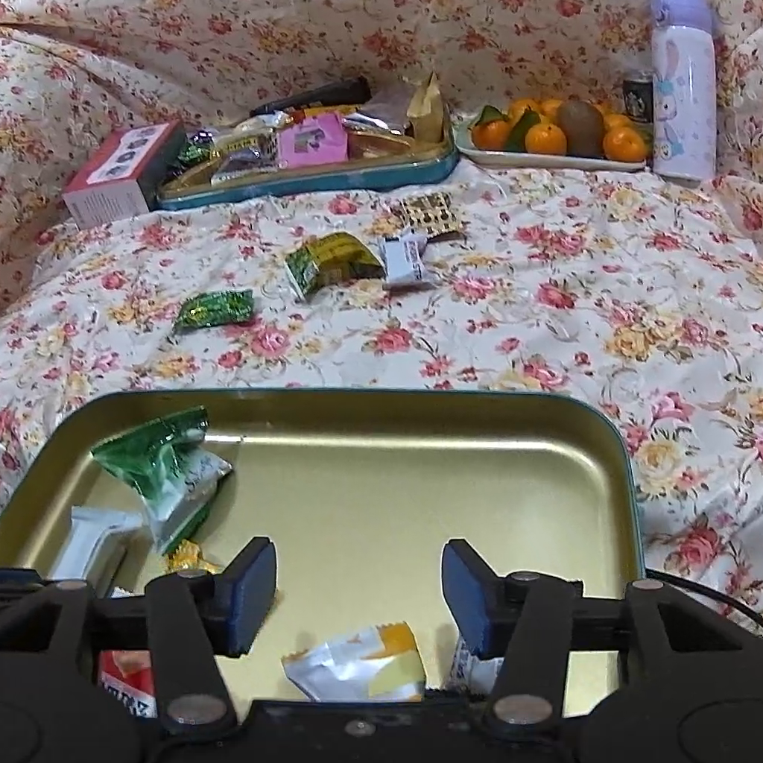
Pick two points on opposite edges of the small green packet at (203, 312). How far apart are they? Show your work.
Real span ≈ 5.8 cm
Edges: (176, 319), (254, 300)
Span in pixels = √((254 - 176)² + (319 - 300)²) = 80 px
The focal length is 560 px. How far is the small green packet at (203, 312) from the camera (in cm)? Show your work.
Distance from the camera = focal length × real span / span in pixels = 560 × 5.8 / 80 = 40.6 cm
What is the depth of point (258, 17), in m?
0.49
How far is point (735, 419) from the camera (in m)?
0.26
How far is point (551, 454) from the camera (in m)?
0.26
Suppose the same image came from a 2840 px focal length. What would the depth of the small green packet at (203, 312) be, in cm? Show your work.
Distance from the camera = focal length × real span / span in pixels = 2840 × 5.8 / 80 = 205.9 cm
